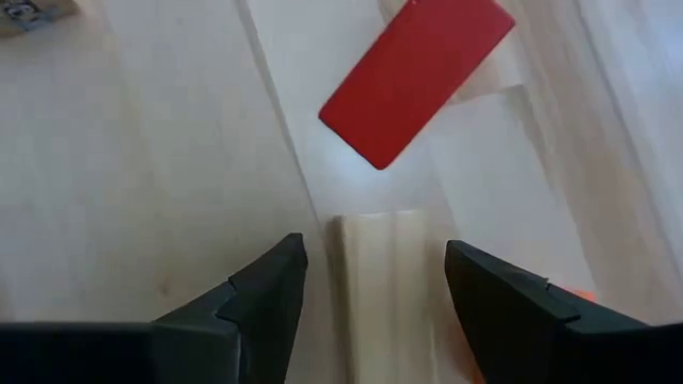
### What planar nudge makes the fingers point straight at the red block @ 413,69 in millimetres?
right 9; up 54

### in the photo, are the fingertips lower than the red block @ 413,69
yes

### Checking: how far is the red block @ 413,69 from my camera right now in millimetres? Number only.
108

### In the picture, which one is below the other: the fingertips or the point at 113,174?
the fingertips

